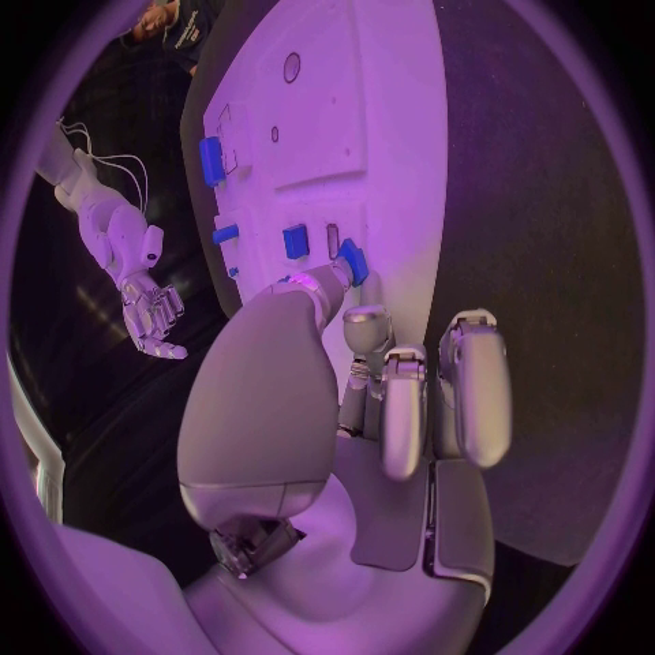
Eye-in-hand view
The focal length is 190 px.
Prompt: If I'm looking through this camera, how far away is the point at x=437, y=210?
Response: It's roughly 88 millimetres from the lens.

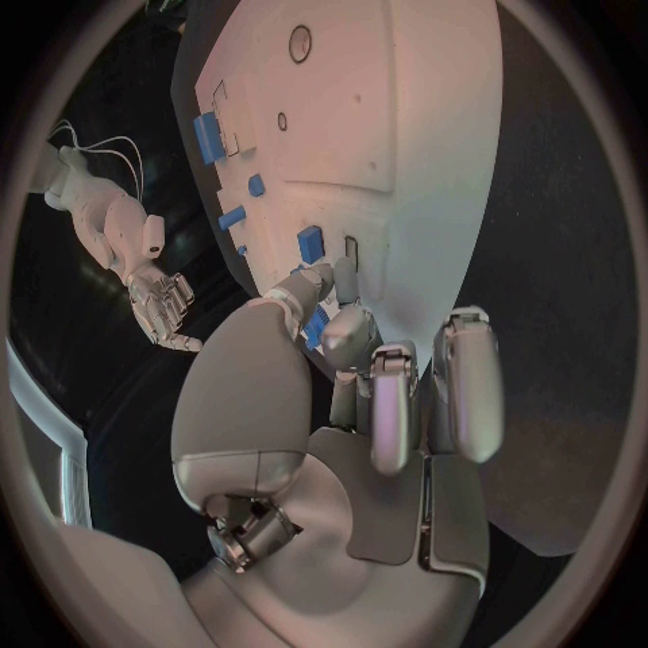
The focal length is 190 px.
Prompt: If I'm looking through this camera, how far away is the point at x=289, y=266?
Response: It's roughly 233 millimetres from the lens.

